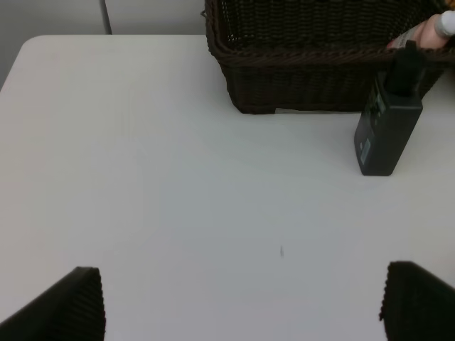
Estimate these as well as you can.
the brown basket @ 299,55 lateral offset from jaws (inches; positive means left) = -2.8
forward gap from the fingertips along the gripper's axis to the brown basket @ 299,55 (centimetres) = 36.6
